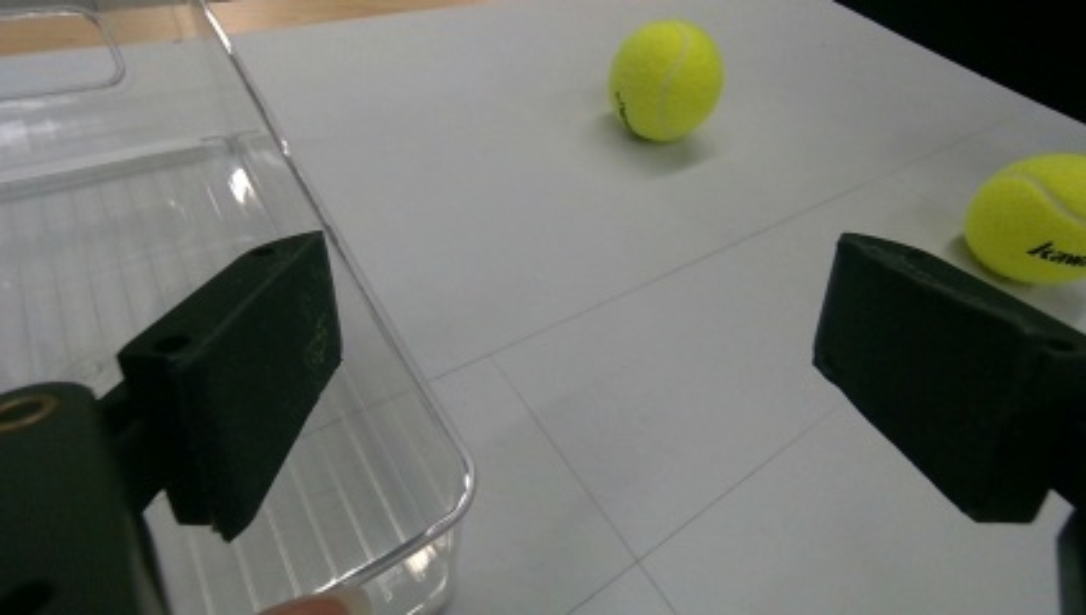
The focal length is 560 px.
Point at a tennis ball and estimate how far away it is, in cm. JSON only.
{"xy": [664, 67], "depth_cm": 29.8}
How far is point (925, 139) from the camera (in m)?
0.41
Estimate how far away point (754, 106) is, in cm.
39.5
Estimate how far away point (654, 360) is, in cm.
23.1
